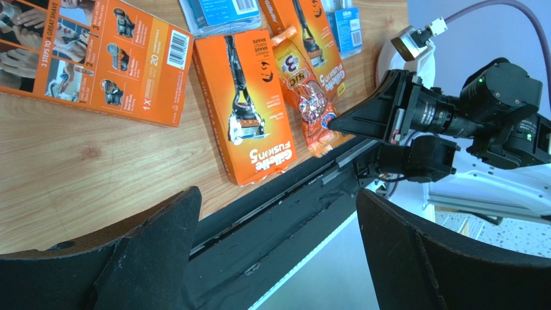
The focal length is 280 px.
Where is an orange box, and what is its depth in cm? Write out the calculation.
Position in the image: (234, 61)
Edge pixels: (228, 35), (261, 179)
Span in pixels = sqrt((261 - 228)**2 + (179 - 35)**2) = 148 px
Real span ~ 17.9 cm
Depth = focal length * real span / span in pixels = 280 * 17.9 / 148 = 33.9 cm
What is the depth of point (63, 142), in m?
0.240
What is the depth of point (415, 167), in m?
0.519
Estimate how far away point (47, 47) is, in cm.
21.0
